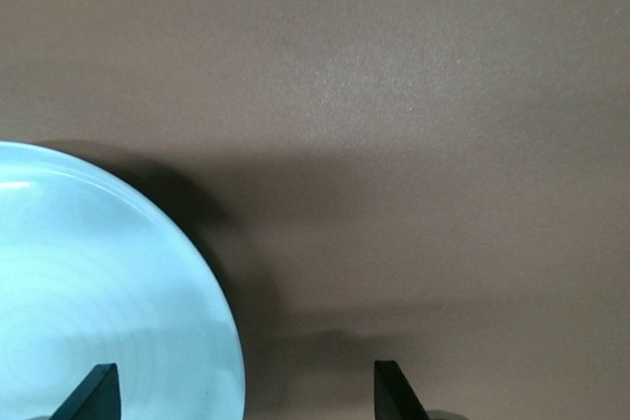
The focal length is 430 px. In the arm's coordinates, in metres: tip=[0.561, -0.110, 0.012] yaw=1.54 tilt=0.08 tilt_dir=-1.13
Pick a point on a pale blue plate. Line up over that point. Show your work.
Pale blue plate: at (53, 273)
Where the gripper would land: (252, 347)
Offset right in the image ≈ -0.083 m
Offset up in the image ≈ 0.033 m
Image right, in the arm's axes = (cos(yaw), sin(yaw)) = (cos(1.54), sin(1.54)) = (0.031, 1.000)
Image up, in the arm's axes = (-sin(yaw), cos(yaw)) = (-1.000, 0.031)
Move = offset right × image right + offset up × image up = -0.083 × (0.031, 1.000) + 0.033 × (-1.000, 0.031) = (-0.036, -0.082) m
Target = tip + move = (0.561, -0.110) + (-0.036, -0.082) = (0.525, -0.192) m
Distance to move = √((-0.036)² + (-0.082)²) = 0.090 m
Already lined up (within 0.02 m)? 0.090 ≥ 0.02, so no
